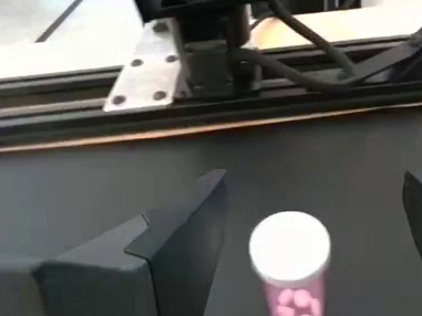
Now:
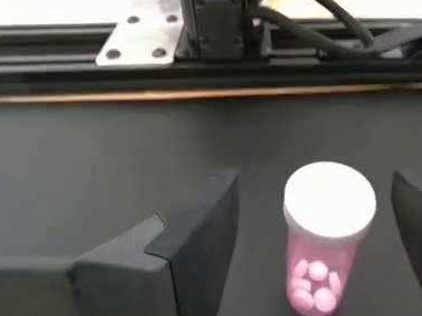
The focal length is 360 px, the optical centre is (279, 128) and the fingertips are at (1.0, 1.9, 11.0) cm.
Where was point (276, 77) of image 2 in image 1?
[269, 108]
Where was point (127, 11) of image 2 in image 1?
[131, 54]
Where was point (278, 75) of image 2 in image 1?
[271, 106]
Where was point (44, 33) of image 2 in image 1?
[56, 82]
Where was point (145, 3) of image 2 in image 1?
[147, 45]
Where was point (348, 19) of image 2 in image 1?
[329, 51]
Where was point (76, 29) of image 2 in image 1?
[86, 75]
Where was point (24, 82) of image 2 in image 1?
[39, 131]
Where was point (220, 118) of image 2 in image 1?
[220, 149]
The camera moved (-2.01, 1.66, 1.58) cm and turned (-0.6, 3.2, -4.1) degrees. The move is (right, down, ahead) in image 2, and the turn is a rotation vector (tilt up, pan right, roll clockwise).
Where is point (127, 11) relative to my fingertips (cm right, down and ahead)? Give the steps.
Match in image 1: (131, 54)
Lens distortion: small
With the camera's turn undone = (131, 54) rotated by (0.6, -3.2, 4.1) degrees = (113, 37)
Shift in y = 37 − 11 = 26 px
Pixels from centre = 37 − 128 = -91 px
Depth = (focal length × move down − pixels from centre × move ahead) / shift = (360 × 1.66 − (-91) × 1.58) / 26 = (597.6 − (-143.78)) / 26 = 741.38 / 26 = 28.5 cm
Right of the camera ≈ -12.1 cm
Down from the camera ≈ -9.4 cm
From the fingertips = (right, down, depth) − fingertips = (-12.1, -9.4, 28.5) − (1.0, 1.9, 11.0) = (-13.1, -11.3, 17.5) cm
Would closing now pinch that exact spot? no
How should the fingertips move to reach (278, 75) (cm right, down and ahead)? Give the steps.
Match in image 1: (271, 106)
Lens distortion: small
With the camera's turn undone = (271, 106) rotated by (0.6, -3.2, 4.1) degrees = (253, 101)
Shift in y = 101 − 75 = 26 px
Pixels from centre = 101 − 128 = -27 px
Depth = (focal length × move down − pixels from centre × move ahead) / shift = (360 × 1.66 − (-27) × 1.58) / 26 = (597.6 − (-42.66)) / 26 = 640.26 / 26 = 24.6 cm
Right of the camera = (x − centre x) × depth / focal length = (278 − 279) × 24.6 / 360 = -0.1 cm
Down from the camera = (y − centre y) × depth / focal length = (75 − 128) × 24.6 / 360 = -3.6 cm
From the fingertips = (right, down, depth) − fingertips = (-0.1, -3.6, 24.6) − (1.0, 1.9, 11.0) = (-1.1, -5.5, 13.6) cm
Would closing now pinch that exact spot? no
